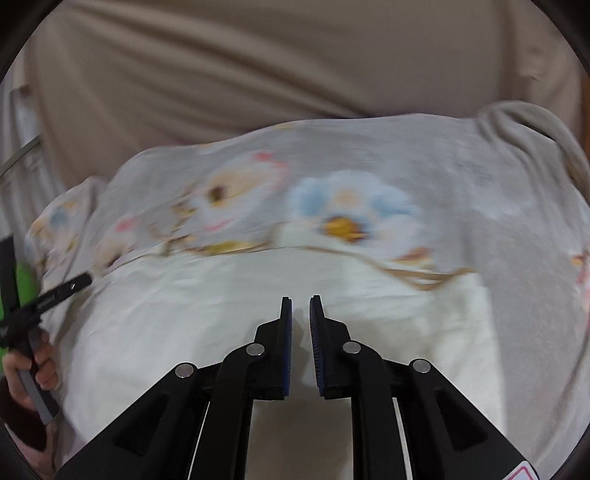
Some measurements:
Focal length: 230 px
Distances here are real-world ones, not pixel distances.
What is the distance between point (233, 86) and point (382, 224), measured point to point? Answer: 39.2 cm
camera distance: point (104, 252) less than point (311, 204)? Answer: No
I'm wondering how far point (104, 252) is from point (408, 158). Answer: 61.6 cm
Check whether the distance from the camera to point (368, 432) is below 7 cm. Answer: Yes
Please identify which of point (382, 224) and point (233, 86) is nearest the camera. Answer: Point (382, 224)
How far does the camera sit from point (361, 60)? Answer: 29.8 cm
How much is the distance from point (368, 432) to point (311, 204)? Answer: 27.1 cm
